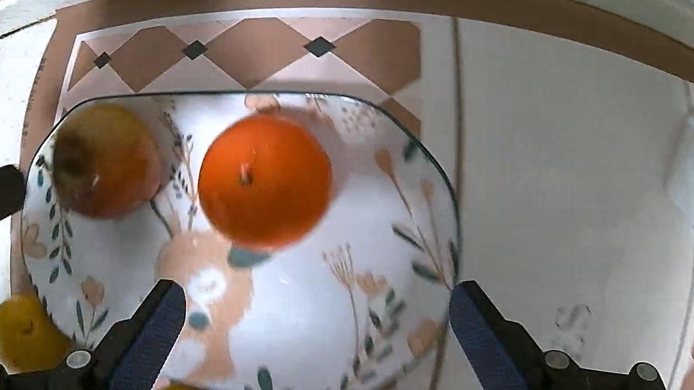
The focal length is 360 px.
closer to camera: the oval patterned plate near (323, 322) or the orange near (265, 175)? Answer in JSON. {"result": "orange"}
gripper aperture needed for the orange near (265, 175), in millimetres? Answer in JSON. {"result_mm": 59}
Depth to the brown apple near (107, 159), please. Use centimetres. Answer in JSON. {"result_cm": 15.1}
